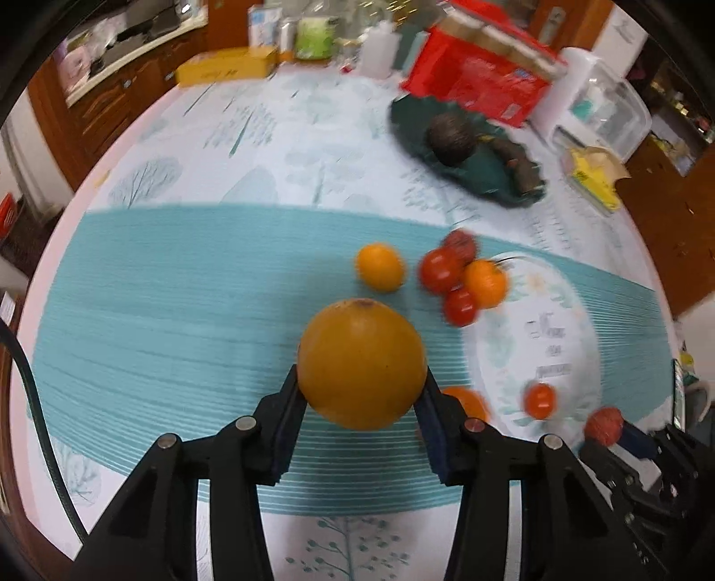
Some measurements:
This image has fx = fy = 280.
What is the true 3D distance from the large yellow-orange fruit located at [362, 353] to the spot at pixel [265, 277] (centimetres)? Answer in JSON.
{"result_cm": 12.6}
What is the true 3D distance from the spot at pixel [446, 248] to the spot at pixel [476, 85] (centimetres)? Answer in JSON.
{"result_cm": 38.5}
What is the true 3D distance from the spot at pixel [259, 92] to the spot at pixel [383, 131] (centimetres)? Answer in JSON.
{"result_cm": 21.3}
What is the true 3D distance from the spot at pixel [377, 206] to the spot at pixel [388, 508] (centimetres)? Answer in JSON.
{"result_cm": 23.6}
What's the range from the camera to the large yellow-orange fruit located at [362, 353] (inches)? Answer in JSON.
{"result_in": 3.4}
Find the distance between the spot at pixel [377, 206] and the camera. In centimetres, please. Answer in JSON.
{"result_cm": 23.4}
